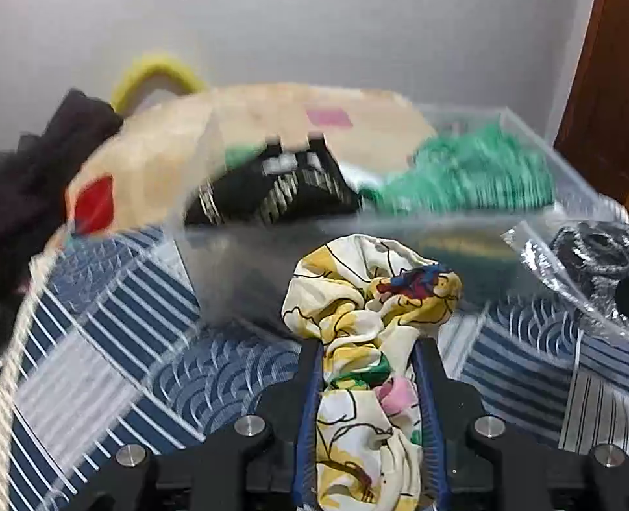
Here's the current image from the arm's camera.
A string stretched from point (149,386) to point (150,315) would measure 5.0 cm.
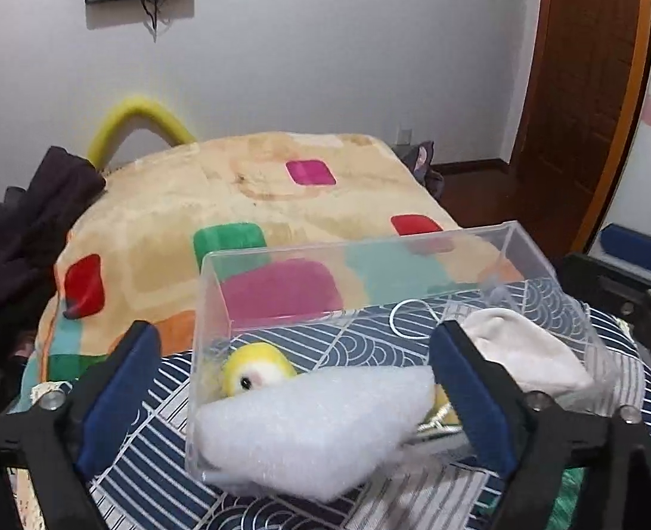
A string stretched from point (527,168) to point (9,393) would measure 252.7 cm.
